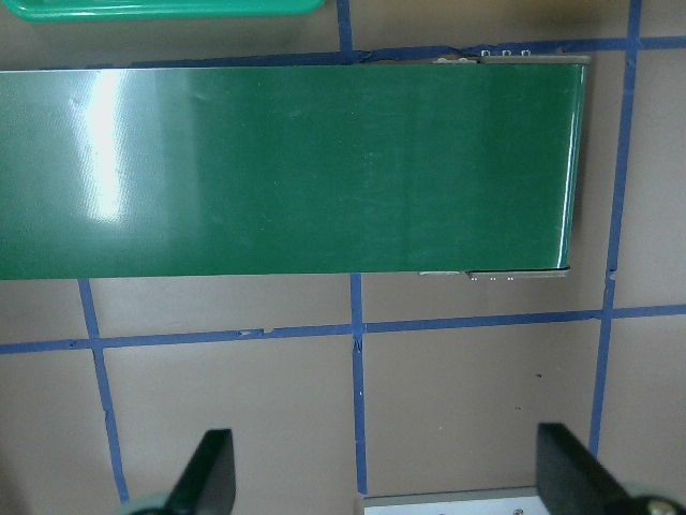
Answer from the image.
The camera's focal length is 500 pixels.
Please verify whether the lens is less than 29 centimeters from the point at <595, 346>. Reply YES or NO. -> NO.
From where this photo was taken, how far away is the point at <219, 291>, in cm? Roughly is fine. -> 46 centimeters.
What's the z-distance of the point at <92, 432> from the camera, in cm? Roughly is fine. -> 49 centimeters.
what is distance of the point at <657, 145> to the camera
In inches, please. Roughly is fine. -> 17 inches.
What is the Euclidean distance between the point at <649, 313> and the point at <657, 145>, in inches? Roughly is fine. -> 6 inches.
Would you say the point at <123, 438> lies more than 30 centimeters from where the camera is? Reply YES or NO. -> YES.
